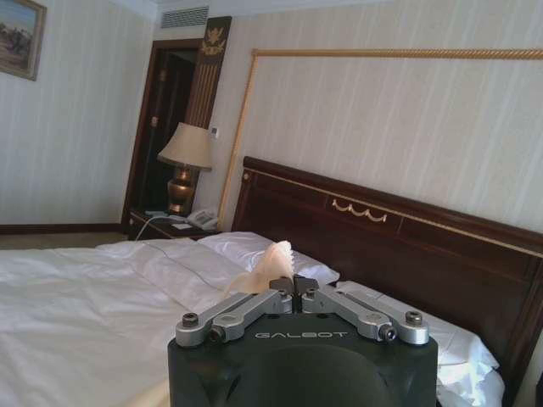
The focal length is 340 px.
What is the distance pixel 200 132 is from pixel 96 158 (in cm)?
150.8

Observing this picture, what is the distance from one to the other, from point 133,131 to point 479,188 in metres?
3.318

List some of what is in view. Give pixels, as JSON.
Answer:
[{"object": "small cream tuft", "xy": [273, 263]}]

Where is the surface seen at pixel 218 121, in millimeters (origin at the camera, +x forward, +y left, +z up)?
(2836, 467, 735)

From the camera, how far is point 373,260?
1.900m

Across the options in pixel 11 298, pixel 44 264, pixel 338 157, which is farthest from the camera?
pixel 338 157

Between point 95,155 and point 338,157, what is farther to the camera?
point 95,155

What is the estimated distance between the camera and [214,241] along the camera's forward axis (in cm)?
213.2

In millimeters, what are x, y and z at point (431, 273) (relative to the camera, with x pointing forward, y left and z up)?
(1710, -811, -336)

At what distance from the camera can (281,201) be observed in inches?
91.54

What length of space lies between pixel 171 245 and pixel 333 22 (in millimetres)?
1741

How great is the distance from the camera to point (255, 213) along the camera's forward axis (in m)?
2.468

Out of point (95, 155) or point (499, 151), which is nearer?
point (499, 151)

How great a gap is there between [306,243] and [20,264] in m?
1.500

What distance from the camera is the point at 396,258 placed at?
1.821 metres

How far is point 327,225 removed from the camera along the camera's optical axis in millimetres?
2094

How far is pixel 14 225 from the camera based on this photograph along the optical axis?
3037mm

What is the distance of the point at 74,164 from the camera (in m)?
3.280
